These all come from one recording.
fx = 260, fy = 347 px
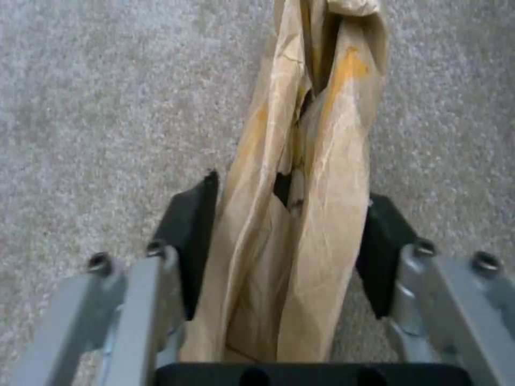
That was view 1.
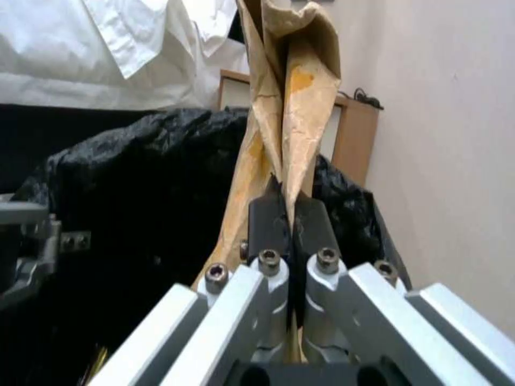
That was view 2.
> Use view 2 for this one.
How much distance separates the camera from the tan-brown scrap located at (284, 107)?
14 cm
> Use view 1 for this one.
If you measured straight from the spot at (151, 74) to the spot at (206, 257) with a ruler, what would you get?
14 cm
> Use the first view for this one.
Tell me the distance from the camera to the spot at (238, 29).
20 cm
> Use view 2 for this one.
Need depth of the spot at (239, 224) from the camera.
15 cm
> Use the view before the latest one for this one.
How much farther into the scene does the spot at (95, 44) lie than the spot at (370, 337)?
7 cm
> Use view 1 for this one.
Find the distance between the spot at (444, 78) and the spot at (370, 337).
14 cm
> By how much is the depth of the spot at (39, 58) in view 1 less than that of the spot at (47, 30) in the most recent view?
26 cm
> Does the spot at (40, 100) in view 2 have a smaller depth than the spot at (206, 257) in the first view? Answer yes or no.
No
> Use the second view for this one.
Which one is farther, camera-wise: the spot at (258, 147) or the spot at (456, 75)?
The spot at (456, 75)
